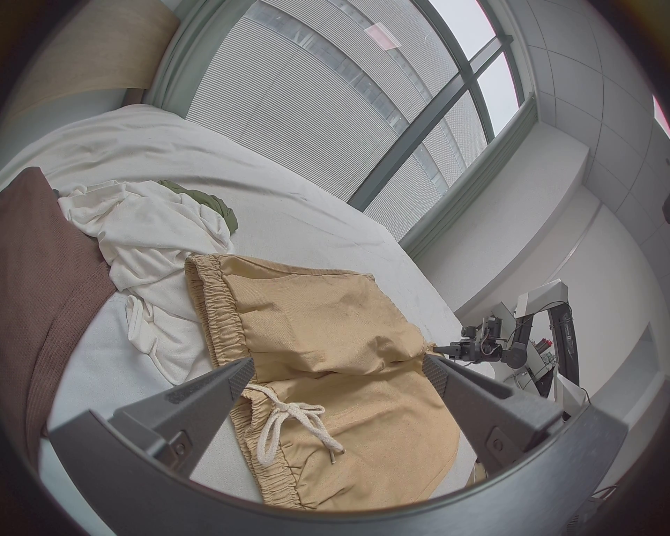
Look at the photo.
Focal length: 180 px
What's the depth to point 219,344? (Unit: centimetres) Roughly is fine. Estimated at 13 centimetres.
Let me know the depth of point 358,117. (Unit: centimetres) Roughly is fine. Depth: 100 centimetres.
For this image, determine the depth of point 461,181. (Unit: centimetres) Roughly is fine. About 146 centimetres from the camera.
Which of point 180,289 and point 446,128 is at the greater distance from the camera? It would be point 446,128.
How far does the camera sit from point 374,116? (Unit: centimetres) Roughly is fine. 103 centimetres from the camera.
